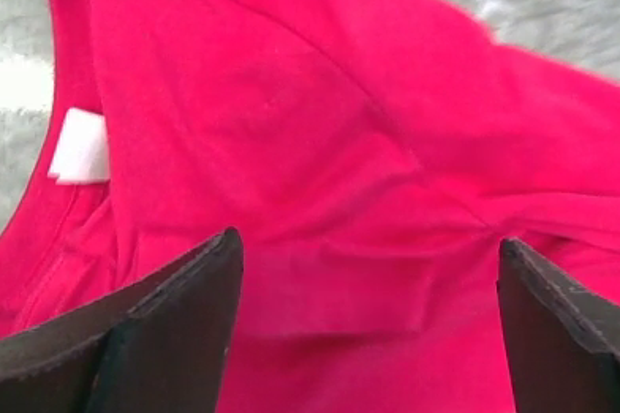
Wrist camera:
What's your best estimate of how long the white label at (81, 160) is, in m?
Somewhere around 0.028 metres.
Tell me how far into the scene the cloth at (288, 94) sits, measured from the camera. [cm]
Around 26.1 centimetres.
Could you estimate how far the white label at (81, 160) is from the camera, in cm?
About 22.7 centimetres.
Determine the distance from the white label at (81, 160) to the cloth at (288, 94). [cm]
Approximately 8.4 centimetres.
